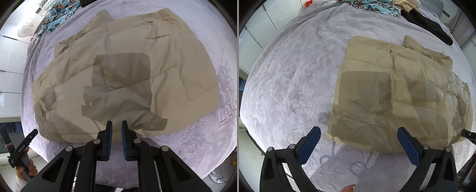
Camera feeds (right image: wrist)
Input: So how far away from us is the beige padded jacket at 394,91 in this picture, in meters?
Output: 0.176 meters
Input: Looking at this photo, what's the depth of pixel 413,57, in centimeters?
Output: 18.7 centimeters
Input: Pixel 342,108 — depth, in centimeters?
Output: 16.8 centimeters
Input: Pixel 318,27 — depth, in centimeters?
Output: 29.6 centimeters
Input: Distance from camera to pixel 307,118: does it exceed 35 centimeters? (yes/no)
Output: no
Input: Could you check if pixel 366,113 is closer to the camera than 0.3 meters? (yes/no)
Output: yes
